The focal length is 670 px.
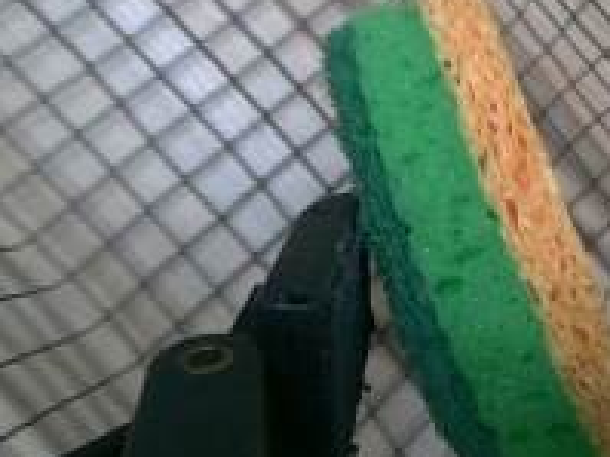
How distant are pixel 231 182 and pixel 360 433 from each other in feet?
0.242

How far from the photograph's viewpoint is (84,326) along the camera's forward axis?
17.9 cm

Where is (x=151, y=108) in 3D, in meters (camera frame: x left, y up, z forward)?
(0.039, 0.032, 0.186)

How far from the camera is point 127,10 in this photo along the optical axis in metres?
0.190

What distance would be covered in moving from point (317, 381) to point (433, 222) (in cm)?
2.2

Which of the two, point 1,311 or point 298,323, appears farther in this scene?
point 1,311

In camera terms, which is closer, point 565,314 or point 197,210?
point 565,314

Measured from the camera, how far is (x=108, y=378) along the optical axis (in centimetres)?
17.8

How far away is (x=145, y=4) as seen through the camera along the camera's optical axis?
190 mm

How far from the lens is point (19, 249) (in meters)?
0.182

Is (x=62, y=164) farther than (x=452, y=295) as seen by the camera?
Yes

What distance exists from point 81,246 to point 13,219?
0.017m

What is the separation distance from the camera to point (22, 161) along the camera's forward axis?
0.604 ft

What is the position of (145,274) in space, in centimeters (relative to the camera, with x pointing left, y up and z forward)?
(3.9, -1.1, 18.1)

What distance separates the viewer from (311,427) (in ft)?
0.245

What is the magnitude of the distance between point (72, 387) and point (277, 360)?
0.391ft

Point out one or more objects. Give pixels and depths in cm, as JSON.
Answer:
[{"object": "sponge", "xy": [482, 262], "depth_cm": 7.3}]

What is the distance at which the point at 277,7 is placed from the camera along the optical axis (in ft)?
0.626
